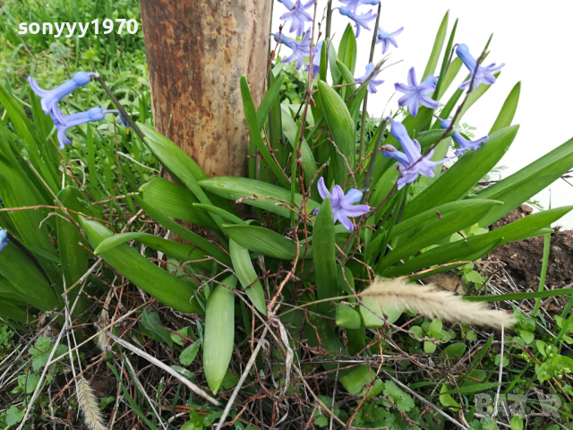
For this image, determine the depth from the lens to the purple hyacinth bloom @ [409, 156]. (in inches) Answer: 10.5 in.
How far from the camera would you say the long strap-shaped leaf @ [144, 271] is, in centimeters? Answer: 29.0 cm.
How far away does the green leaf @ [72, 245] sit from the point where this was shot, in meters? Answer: 0.326 m.
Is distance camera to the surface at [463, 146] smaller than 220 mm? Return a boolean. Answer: False
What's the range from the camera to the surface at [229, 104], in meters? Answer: 0.319 m.
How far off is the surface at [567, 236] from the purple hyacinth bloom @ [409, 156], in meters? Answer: 0.247 m.
